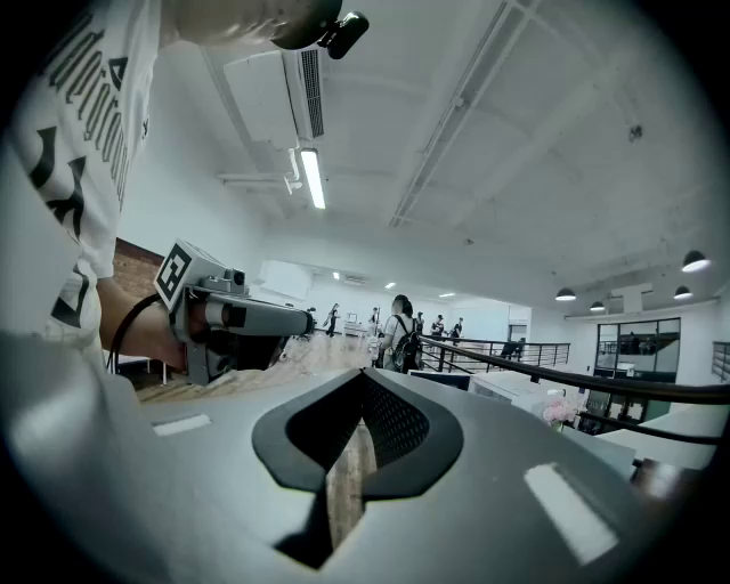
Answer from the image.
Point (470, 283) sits 155.0 in from the camera.
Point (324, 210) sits 146.1 in from the camera.
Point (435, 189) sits 104.9 in from the camera.
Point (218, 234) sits 89.7 in from the camera.
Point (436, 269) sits 154.5 in from the camera.
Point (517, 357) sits 160.8 in from the camera.
